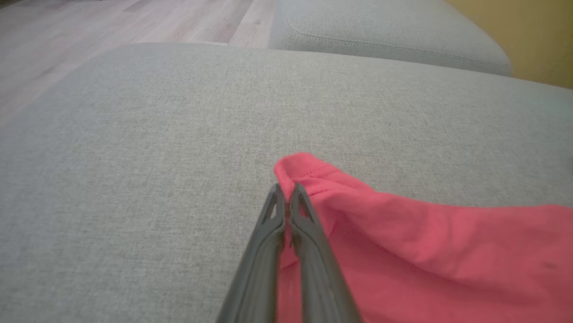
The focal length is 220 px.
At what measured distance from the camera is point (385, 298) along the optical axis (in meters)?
0.109

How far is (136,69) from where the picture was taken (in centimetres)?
23.7

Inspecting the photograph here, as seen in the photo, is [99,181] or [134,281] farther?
[99,181]

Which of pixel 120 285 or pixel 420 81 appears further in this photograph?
pixel 420 81

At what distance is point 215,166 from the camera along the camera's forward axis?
0.149 metres

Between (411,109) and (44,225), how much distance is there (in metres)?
0.287

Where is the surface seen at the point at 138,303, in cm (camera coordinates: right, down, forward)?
(-7.0, 6.7, 9.8)

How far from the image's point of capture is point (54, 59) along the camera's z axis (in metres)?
0.924

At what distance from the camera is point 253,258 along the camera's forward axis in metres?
0.063

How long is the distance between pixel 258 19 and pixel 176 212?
5.218 feet

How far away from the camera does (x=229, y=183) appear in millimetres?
142

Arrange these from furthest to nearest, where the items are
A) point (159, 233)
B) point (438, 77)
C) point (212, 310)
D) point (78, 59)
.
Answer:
point (78, 59) > point (438, 77) > point (159, 233) > point (212, 310)

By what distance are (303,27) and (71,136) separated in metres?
0.430

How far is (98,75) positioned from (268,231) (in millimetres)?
275

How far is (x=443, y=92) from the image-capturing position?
0.236 metres

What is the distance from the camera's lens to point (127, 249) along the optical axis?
0.113 meters

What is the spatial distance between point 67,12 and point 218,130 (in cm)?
189.3

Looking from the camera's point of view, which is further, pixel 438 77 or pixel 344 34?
pixel 344 34

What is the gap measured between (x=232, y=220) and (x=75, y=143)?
0.142 m

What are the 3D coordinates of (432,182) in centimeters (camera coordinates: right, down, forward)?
(10.3, 1.5, 15.1)

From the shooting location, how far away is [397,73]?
0.859 ft

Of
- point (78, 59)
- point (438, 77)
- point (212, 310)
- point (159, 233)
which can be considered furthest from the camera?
point (78, 59)

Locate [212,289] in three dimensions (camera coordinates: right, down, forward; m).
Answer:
(-0.037, 0.063, 0.104)
